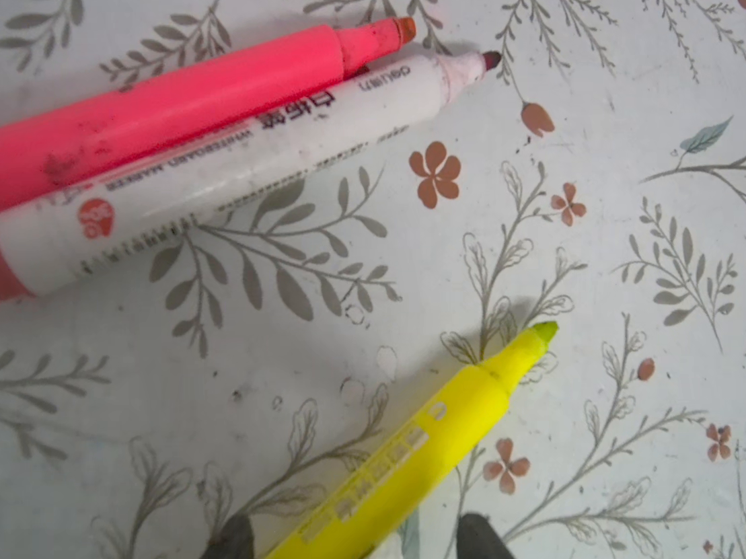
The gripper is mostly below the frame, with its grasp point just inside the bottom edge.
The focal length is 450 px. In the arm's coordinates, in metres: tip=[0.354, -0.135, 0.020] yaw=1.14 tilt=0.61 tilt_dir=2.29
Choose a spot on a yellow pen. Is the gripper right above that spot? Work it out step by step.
Yellow pen: at (382, 492)
Where the gripper would land: (356, 542)
Error right in the picture ≈ 0.006 m
Error up in the picture ≈ 0.008 m
Picture right, in the arm's axes = (cos(yaw), sin(yaw)) = (cos(1.14), sin(1.14)) = (0.418, 0.909)
Picture up, in the arm's axes = (-sin(yaw), cos(yaw)) = (-0.909, 0.418)
Move = error right · picture right + error up · picture up = 0.006 · (0.418, 0.909) + 0.008 · (-0.909, 0.418) = (-0.005, 0.009) m
Target = tip + move = (0.354, -0.135) + (-0.005, 0.009) = (0.349, -0.126) m
Length of the move = √((-0.005)² + 0.009²) = 0.010 m
Lined up (within 0.02 m)? 0.010 < 0.02, so yes
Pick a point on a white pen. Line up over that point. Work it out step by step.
White pen: at (55, 240)
Where the gripper would land: (356, 542)
Error right in the picture ≈ -0.058 m
Error up in the picture ≈ 0.057 m
Picture right, in the arm's axes = (cos(yaw), sin(yaw)) = (cos(1.14), sin(1.14)) = (0.418, 0.909)
Picture up, in the arm's axes = (-sin(yaw), cos(yaw)) = (-0.909, 0.418)
Move = error right · picture right + error up · picture up = -0.058 · (0.418, 0.909) + 0.057 · (-0.909, 0.418) = (-0.076, -0.029) m
Target = tip + move = (0.354, -0.135) + (-0.076, -0.029) = (0.278, -0.164) m
Length of the move = √((-0.076)² + (-0.029)²) = 0.081 m
Lined up before the move (within 0.02 m)? 0.081 ≥ 0.02, so no
